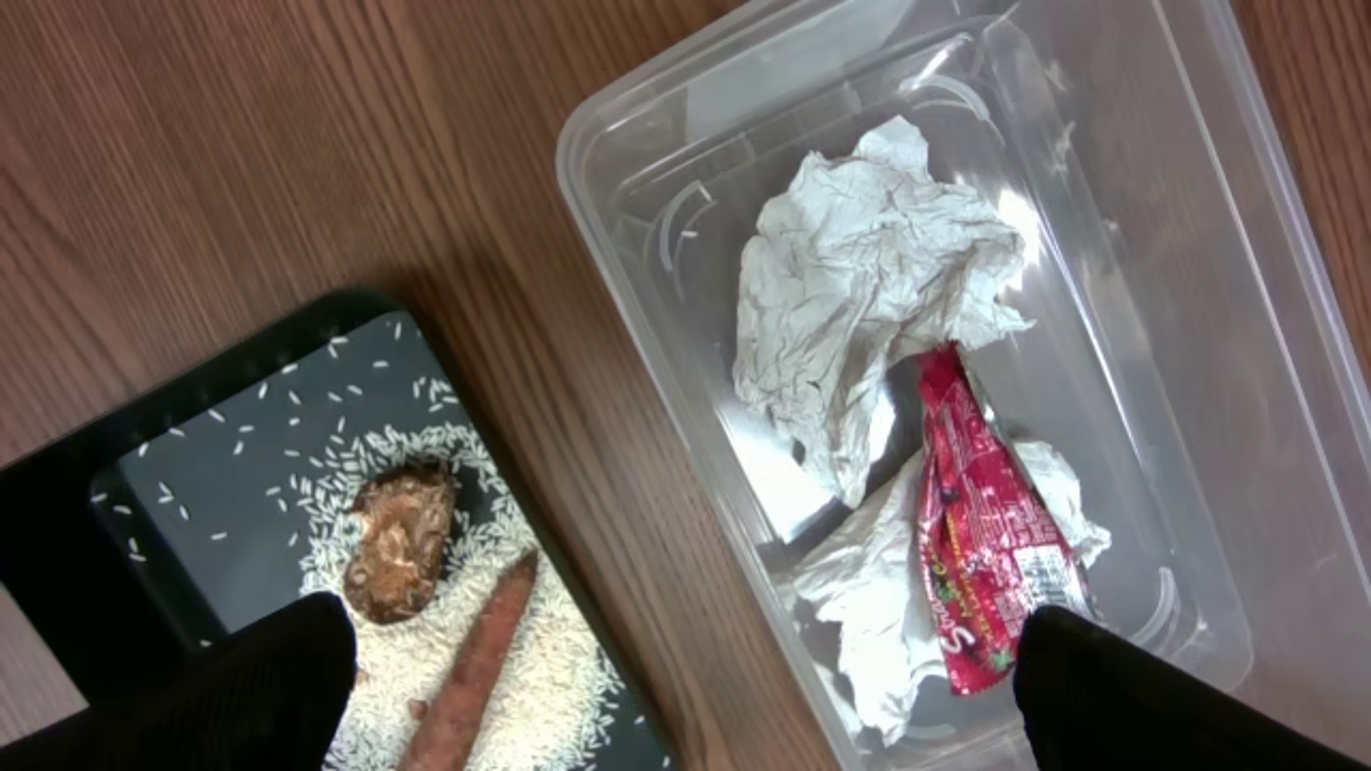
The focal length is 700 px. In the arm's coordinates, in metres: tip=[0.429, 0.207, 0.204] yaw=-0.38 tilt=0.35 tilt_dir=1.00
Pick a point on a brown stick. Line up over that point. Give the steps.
Brown stick: pixel (444, 737)
Spot straight below the gripper: (652, 409)
Error right in the image ≈ -0.087 m
Error up in the image ≈ -0.134 m
Image right, in the arm's axes = (cos(yaw), sin(yaw)) = (cos(-0.38), sin(-0.38)) = (0.929, -0.371)
Image up, in the arm's axes = (-sin(yaw), cos(yaw)) = (0.371, 0.929)
Move = error right · image right + error up · image up = -0.087 · (0.929, -0.371) + (-0.134) · (0.371, 0.929) = (-0.131, -0.092) m
New position = tip + move = (0.429, 0.207) + (-0.131, -0.092) = (0.298, 0.115) m
Length of the move = √((-0.131)² + (-0.092)²) = 0.160 m
Lined up to begin with (within 0.02 m)? 0.160 ≥ 0.02, so no
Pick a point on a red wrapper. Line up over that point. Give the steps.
Red wrapper: pixel (997, 557)
Spot straight below the gripper: (652, 409)
Error right in the image ≈ 0.134 m
Error up in the image ≈ -0.052 m
Image right, in the arm's axes = (cos(yaw), sin(yaw)) = (cos(-0.38), sin(-0.38)) = (0.929, -0.371)
Image up, in the arm's axes = (-sin(yaw), cos(yaw)) = (0.371, 0.929)
Move = error right · image right + error up · image up = 0.134 · (0.929, -0.371) + (-0.052) · (0.371, 0.929) = (0.105, -0.098) m
New position = tip + move = (0.429, 0.207) + (0.105, -0.098) = (0.534, 0.109) m
Length of the move = √(0.105² + (-0.098)²) = 0.144 m
Lined up to begin with (within 0.02 m)? 0.144 ≥ 0.02, so no
